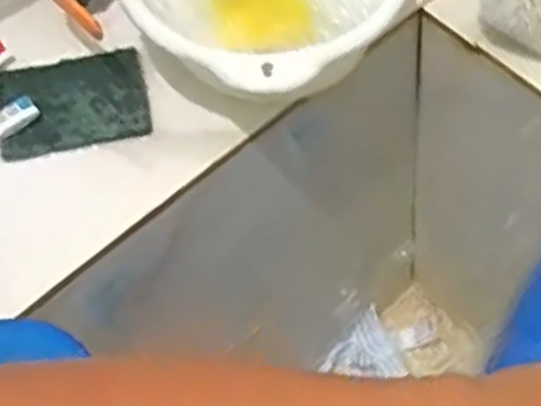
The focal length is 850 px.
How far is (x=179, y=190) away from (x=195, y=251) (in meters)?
0.084

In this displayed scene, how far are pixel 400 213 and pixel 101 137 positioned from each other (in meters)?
0.359

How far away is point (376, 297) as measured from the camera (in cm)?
95.2

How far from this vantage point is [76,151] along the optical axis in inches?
24.87

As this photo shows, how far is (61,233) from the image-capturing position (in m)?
0.594

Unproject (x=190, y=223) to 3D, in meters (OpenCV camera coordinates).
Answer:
(-0.057, 0.016, 0.650)

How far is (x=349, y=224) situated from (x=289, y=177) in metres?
0.149

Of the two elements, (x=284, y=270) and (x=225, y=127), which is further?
(x=284, y=270)

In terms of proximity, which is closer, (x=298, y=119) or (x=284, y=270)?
(x=298, y=119)

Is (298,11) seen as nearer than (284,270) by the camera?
Yes

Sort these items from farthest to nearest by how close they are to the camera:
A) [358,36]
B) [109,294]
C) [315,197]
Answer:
[315,197]
[109,294]
[358,36]

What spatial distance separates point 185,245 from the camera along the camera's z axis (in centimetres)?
66.8

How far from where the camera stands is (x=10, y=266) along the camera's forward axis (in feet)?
1.926

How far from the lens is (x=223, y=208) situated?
669 mm

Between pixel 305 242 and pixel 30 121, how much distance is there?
0.274 metres

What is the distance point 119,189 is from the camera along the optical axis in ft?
2.004

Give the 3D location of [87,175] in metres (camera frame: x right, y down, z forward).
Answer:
(-0.123, -0.019, 0.620)

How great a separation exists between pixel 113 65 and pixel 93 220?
13.3 cm

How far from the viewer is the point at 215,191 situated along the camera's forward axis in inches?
25.33

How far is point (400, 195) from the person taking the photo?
2.810 ft

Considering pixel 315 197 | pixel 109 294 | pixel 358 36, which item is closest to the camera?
pixel 358 36

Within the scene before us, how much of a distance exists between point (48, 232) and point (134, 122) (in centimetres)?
10.1

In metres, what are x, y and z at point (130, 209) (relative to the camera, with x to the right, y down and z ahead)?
(-0.092, 0.005, 0.600)
